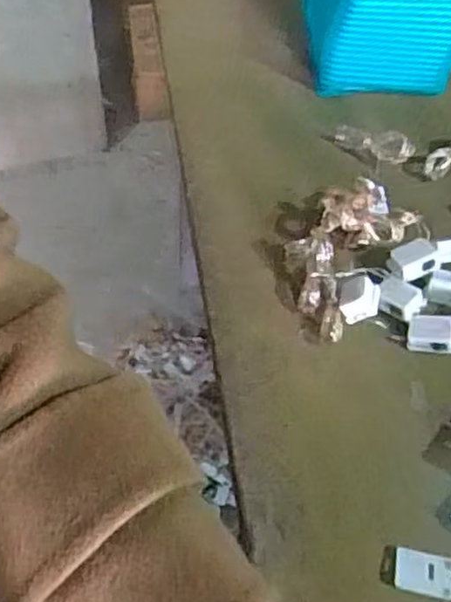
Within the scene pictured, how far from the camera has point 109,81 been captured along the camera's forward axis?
62.52 inches

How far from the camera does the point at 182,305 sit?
1.015m

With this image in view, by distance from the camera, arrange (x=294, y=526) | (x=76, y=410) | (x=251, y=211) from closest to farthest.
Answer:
(x=76, y=410), (x=294, y=526), (x=251, y=211)

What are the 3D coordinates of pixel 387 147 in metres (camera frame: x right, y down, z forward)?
(0.108, -0.103, 0.469)

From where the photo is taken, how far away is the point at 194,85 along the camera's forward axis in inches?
20.03

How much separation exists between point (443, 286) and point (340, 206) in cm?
7.8

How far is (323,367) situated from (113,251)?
0.916 metres

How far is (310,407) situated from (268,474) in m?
0.046

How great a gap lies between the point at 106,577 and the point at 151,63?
1.173m

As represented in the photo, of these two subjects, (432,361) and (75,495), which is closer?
(75,495)

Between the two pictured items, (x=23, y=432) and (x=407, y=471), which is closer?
(x=23, y=432)

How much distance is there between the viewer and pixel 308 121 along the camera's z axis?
1.636 feet

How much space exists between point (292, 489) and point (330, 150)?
0.788ft

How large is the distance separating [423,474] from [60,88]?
1019 mm

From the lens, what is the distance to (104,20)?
148.0 centimetres

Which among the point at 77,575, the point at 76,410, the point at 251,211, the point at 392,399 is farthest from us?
the point at 251,211

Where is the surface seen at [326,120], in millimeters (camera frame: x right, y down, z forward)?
(73, -132, 504)

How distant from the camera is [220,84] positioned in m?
0.509

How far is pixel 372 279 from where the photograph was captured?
41.7 cm

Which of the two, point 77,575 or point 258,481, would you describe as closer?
point 77,575

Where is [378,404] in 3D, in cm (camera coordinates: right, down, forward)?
(8.5, 5.8, 39.2)

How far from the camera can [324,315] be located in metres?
0.410

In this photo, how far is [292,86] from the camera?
1.690 feet
